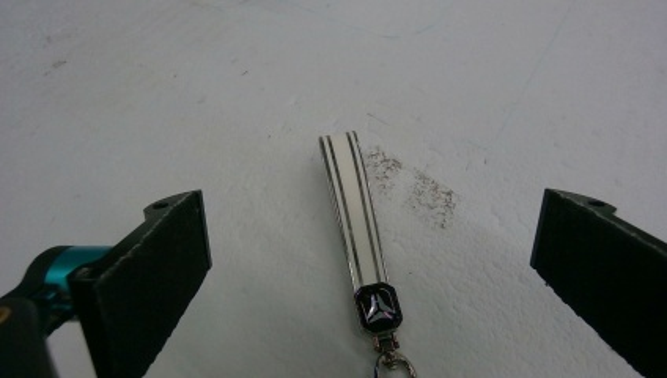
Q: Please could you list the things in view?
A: A striped keychain strap with a metal ring, two black gripper jaws, and a pale marked surface.
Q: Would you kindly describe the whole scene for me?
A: A striped strap with a dark, shiny emblem and a metal ring lies on a pale, slightly textured surface. The surface has some dark speckled marks and faint scratches. Two black gripper jaws come in from the left and right sides, and there is a teal part near the left one.
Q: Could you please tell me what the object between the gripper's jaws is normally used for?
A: Holding and carrying keys.
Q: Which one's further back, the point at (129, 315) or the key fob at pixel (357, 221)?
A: key fob at pixel (357, 221)
